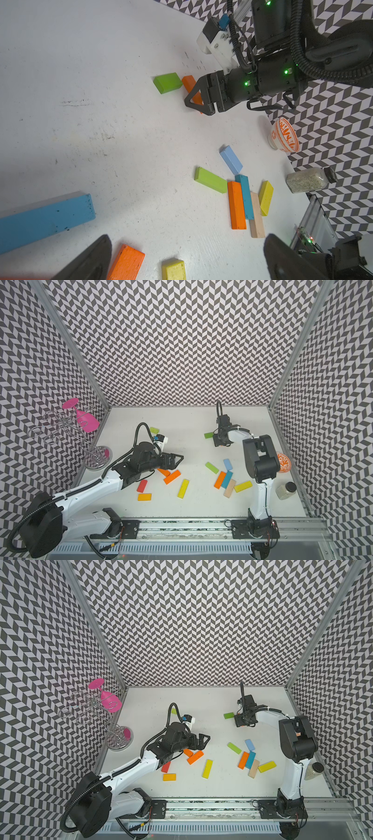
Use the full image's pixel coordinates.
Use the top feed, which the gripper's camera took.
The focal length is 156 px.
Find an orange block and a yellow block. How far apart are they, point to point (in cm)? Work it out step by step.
Orange block: pixel (125, 263), depth ≈ 18.2 cm
Yellow block: pixel (174, 269), depth ≈ 20.9 cm
Gap across the image ≈ 6.1 cm
Depth gap = 20.9 − 18.2 = 2.7 cm
Straight-line distance = √(gap across the image² + depth gap²) = √(6.1² + 2.7²) = 6.7 cm
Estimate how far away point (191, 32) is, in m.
0.502
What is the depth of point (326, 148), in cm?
53.1
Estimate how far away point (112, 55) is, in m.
0.290
